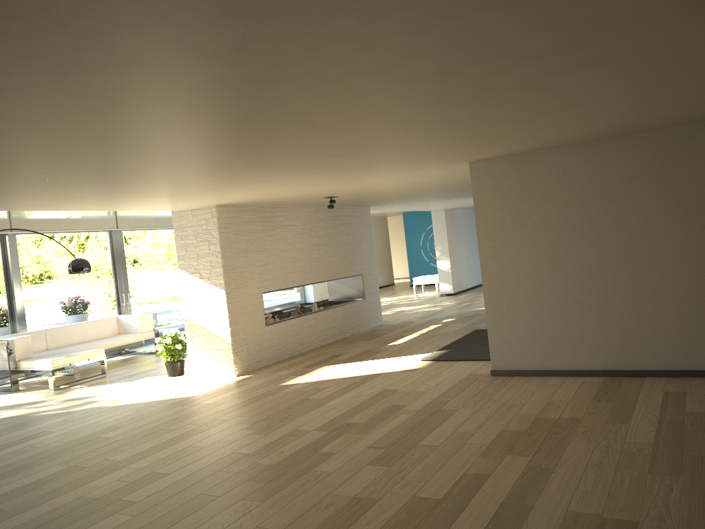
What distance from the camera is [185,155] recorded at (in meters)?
3.65

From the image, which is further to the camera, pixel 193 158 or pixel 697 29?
pixel 193 158

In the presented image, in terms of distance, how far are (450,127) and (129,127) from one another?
1860 millimetres

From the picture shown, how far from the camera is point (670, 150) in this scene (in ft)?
15.5

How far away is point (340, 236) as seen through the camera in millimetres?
9173

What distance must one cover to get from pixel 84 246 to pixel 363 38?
9236mm

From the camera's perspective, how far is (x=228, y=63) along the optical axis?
2056mm

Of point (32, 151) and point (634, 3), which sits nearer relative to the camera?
point (634, 3)

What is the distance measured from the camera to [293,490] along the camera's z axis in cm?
337

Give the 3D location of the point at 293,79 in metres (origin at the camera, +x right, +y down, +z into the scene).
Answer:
(-0.23, -0.68, 2.33)

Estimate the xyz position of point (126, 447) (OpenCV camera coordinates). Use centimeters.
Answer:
(-169, 143, 457)

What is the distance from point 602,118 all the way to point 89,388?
20.5 feet

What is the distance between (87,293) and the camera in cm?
1000

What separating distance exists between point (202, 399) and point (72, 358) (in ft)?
8.46

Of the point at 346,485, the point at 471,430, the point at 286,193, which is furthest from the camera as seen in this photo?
the point at 286,193

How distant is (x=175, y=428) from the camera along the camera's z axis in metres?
4.97

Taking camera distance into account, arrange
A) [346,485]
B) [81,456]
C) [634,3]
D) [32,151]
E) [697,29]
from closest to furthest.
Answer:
[634,3] → [697,29] → [32,151] → [346,485] → [81,456]

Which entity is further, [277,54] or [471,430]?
[471,430]

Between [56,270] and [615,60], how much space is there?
9.10 meters

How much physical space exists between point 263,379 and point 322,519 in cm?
369

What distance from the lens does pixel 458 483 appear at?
10.5ft

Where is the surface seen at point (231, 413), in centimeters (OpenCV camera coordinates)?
(-104, 135, 524)

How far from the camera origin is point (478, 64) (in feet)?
7.92
